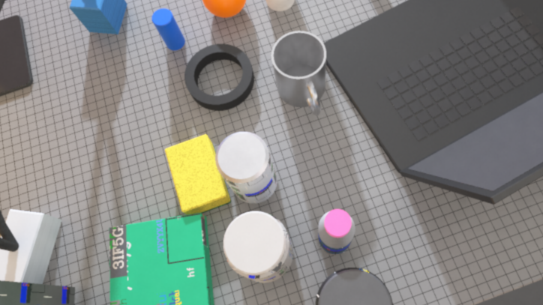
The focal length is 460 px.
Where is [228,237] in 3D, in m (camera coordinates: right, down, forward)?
(-0.049, 0.098, 0.533)

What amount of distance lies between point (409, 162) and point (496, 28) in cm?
26.5

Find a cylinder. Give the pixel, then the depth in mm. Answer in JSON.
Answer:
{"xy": [168, 29], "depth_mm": 701}

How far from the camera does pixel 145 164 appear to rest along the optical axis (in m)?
0.696

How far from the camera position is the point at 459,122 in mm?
656

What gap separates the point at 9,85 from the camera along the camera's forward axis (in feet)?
2.479

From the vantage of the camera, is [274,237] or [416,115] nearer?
[274,237]

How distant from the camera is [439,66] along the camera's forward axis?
2.252 ft

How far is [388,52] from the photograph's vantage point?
704 mm

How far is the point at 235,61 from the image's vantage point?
0.732 metres

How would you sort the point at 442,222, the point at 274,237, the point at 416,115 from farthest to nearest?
1. the point at 416,115
2. the point at 442,222
3. the point at 274,237

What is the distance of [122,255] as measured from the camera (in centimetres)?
62.1

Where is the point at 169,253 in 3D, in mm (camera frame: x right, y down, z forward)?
(-135, 134, 615)

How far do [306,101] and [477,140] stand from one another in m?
0.244

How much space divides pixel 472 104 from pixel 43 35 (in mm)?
711

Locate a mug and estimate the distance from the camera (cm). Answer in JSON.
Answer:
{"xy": [299, 62], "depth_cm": 71.5}

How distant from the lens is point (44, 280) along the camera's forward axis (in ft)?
2.151

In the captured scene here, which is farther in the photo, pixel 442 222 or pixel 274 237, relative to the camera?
pixel 442 222

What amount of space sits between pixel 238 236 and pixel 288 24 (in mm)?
385
